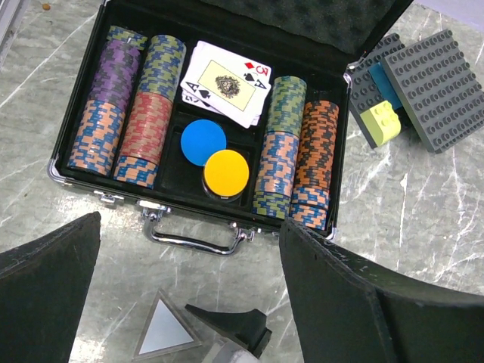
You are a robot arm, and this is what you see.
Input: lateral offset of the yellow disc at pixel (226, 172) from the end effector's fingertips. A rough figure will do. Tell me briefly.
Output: Looks like 30 mm to the right.
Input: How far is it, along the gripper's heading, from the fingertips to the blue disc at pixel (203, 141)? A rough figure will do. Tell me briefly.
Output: About 174 mm, forward only.
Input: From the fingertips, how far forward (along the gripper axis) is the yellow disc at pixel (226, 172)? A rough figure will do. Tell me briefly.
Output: Around 149 mm to go.
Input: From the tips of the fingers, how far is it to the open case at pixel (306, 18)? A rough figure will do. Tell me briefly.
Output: roughly 315 mm
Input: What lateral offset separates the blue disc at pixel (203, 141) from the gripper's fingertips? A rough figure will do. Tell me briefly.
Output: Around 6 mm to the right.
